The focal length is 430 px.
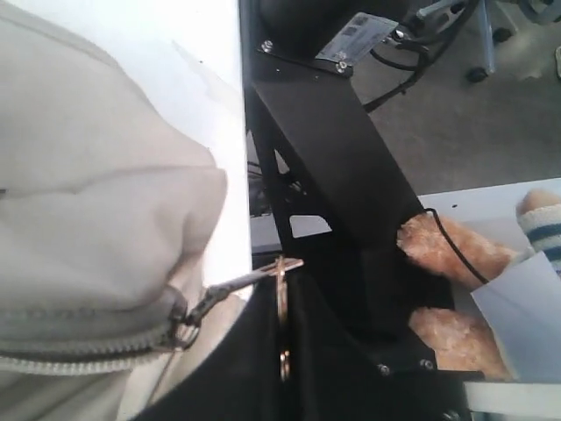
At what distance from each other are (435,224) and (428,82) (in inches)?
57.93

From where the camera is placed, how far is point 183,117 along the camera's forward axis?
0.303m

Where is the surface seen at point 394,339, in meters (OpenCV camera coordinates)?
(0.115, 0.147, 0.430)

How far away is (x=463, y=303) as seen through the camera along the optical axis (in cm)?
46.6

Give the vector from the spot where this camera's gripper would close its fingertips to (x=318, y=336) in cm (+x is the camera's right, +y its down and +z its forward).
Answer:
(0.6, -0.4, -3.5)

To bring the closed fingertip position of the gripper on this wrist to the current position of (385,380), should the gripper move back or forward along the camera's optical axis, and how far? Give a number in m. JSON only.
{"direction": "back", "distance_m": 0.049}

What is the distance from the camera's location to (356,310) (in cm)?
44.1

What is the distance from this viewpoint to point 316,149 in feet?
1.209

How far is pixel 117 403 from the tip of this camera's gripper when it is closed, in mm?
149

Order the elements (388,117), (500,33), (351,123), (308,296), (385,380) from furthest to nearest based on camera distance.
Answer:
(500,33)
(388,117)
(351,123)
(308,296)
(385,380)

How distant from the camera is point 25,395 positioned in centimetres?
20.1

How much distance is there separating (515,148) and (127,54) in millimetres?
1945

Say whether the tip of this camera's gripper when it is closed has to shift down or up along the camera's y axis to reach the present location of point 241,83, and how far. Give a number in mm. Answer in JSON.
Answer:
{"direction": "up", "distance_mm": 115}

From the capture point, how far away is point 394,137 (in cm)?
159.7

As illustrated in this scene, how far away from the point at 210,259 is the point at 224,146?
83 millimetres

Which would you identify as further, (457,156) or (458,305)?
(457,156)

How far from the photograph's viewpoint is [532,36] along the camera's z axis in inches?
87.89

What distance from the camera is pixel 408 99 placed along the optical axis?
5.559ft

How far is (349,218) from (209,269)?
0.186m

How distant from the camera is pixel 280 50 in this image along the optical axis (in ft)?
1.143

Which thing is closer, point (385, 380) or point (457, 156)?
point (385, 380)

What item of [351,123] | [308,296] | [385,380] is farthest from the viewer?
[351,123]

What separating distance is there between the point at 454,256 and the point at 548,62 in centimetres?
226.0

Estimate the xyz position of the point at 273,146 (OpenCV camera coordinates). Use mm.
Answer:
(-5, -39, 369)

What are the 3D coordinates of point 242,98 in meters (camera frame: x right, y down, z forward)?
(-0.028, -0.071, 0.332)

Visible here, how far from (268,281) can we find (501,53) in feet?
7.656
